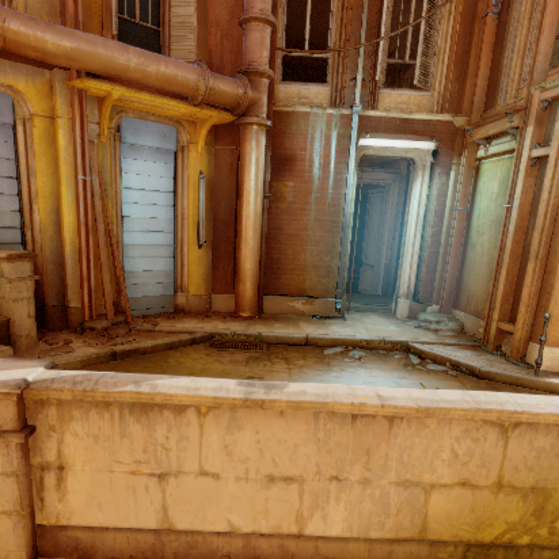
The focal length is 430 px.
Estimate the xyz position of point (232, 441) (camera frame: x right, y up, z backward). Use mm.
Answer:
(-340, -1181, -3010)

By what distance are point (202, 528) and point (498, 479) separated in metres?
2.25

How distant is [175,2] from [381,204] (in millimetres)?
7041

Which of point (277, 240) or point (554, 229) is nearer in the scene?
point (554, 229)

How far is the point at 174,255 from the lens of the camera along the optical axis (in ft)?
31.9

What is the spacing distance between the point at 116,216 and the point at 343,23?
621 cm

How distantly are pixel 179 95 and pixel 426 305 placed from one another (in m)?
7.12

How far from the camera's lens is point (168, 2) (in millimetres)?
9093

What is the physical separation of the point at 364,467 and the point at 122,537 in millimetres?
1916

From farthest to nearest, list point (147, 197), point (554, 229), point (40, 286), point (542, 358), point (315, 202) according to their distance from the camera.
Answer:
point (315, 202) > point (147, 197) > point (40, 286) > point (554, 229) > point (542, 358)

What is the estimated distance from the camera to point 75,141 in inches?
298

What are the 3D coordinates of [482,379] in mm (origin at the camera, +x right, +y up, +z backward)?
(3310, -1667, -7052)

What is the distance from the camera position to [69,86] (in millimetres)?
7510

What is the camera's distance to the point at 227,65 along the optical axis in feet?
31.3

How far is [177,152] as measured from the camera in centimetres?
942

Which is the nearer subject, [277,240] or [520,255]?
[520,255]

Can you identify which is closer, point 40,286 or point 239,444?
point 239,444

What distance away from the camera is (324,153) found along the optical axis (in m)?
9.94

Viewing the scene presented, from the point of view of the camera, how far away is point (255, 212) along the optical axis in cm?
936

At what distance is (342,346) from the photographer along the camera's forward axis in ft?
27.5

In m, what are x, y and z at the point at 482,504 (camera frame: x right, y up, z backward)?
(1.53, -1.70, -3.14)

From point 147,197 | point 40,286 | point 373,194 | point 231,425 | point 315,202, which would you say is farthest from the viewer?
point 373,194

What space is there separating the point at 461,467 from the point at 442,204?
8.01 meters
